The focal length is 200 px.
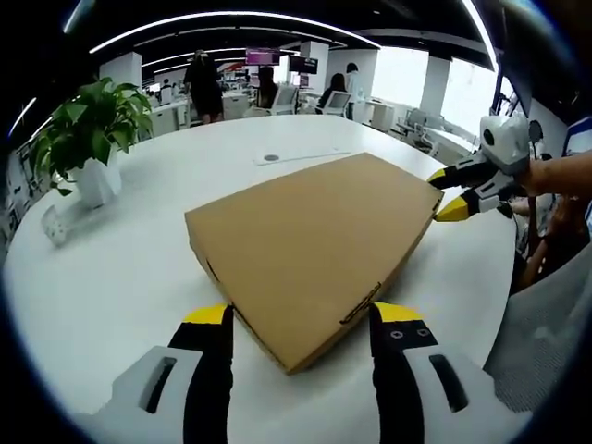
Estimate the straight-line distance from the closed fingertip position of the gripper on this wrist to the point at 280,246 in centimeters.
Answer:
3.7

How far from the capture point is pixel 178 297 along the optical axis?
0.184 meters

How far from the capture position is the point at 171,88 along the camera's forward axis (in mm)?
3372

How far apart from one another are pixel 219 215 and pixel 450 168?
1.038ft

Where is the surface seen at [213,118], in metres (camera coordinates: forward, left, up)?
(2.273, 1.256, 1.425)

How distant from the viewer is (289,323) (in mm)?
96

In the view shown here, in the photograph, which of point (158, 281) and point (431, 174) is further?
point (431, 174)

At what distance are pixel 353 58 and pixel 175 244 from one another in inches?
273.26

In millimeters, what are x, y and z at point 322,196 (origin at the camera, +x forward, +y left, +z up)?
(188, -19, 23)

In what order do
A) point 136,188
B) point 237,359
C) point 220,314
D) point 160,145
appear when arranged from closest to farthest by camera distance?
point 220,314, point 237,359, point 136,188, point 160,145

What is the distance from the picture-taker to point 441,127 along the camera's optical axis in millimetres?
3025

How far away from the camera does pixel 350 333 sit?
175mm

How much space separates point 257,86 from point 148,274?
3.302 metres

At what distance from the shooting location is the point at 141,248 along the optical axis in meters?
0.225

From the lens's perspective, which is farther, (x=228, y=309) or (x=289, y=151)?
(x=289, y=151)

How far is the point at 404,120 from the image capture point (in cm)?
390.7

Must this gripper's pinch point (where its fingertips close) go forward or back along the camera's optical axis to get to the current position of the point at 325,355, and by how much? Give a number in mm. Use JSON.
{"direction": "forward", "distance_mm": 33}

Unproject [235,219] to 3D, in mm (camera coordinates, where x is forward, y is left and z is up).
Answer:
(154, 55, 1)

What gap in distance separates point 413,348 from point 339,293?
5.8 cm

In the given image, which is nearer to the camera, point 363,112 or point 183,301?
point 183,301

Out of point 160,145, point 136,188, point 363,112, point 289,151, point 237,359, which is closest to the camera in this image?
point 237,359

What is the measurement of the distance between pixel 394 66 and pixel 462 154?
13.927 ft

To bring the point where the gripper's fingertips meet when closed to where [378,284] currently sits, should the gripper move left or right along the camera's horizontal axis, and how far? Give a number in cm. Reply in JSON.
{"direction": "right", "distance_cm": 5.3}

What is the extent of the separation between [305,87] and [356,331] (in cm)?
430.0

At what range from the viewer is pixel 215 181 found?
1.244 ft

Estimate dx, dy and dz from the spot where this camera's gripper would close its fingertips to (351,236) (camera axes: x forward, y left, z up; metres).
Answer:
(0.027, -0.040, 0.038)

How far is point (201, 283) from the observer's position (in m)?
0.204
